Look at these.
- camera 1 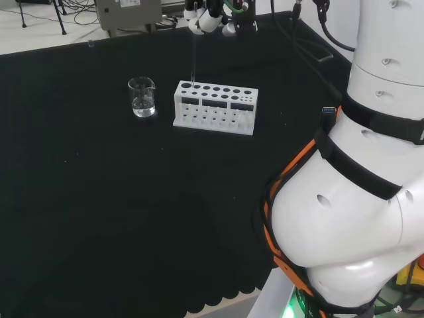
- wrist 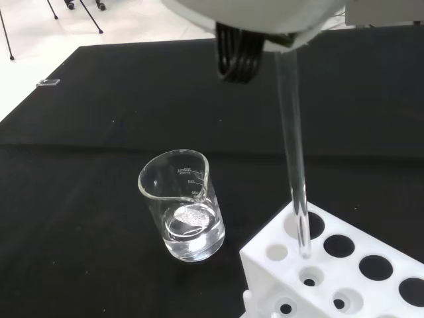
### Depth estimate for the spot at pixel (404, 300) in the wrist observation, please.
0.266 m

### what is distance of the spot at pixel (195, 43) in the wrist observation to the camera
0.807 m

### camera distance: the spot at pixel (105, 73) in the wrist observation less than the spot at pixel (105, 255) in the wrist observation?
No

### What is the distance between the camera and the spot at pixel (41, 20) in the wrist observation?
3.394 m

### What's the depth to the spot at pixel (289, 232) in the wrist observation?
0.308 m

